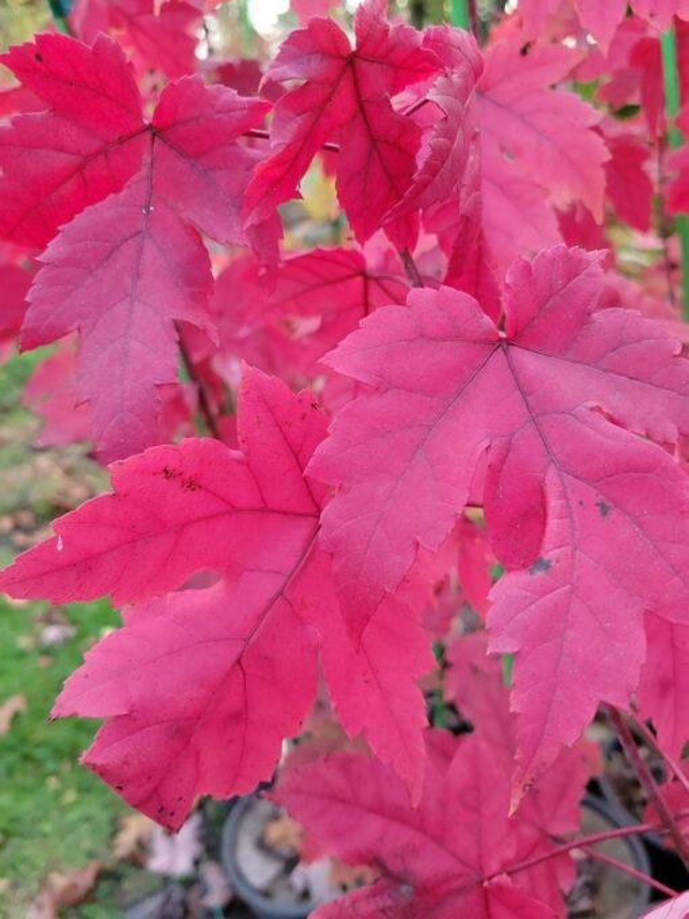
> Can you estimate how far the pink leaf at pixel (145,254) is from the maple leaf at pixel (199,691)?
Options: 62 mm | 103 mm
103 mm
> Find the depth of the maple leaf at pixel (199,691).
Options: 281 mm | 2083 mm | 1068 mm | 548 mm
281 mm
> I'd like the distance from the camera to the pink leaf at pixel (145,254).
Options: 165 mm | 298 mm
298 mm
